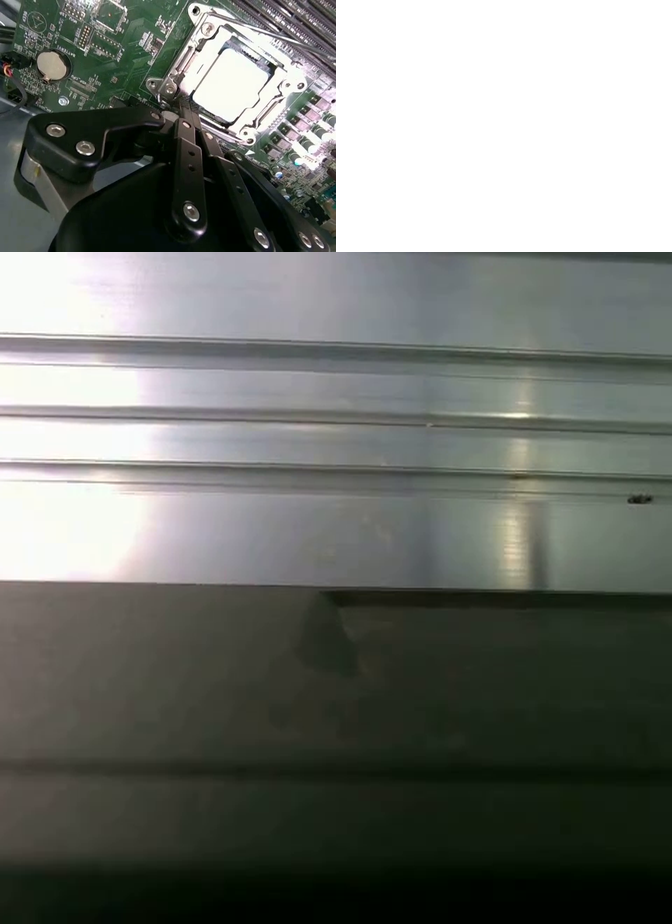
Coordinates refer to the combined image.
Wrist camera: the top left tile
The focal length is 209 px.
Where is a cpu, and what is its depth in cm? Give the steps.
Pixel: (233, 81)
Opposite edges: (214, 113), (250, 59)
Apparent size = √((250 - 214)² + (113 - 59)²) = 65 px
Physical size ≈ 4.4 cm
Distance = focal length × physical size / apparent size = 209 × 4.4 / 65 = 14.1 cm
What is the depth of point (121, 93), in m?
0.156
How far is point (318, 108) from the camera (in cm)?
15.7
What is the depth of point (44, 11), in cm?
13.2
